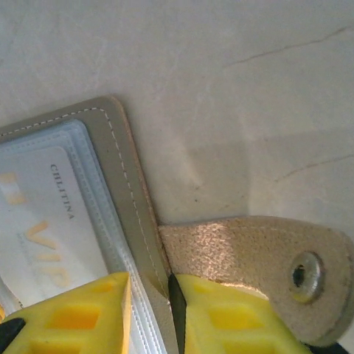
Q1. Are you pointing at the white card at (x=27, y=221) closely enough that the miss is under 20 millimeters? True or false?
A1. false

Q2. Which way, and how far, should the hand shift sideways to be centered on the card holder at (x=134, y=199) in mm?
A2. left 6 millimeters

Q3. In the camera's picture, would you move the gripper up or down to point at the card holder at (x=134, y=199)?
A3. up

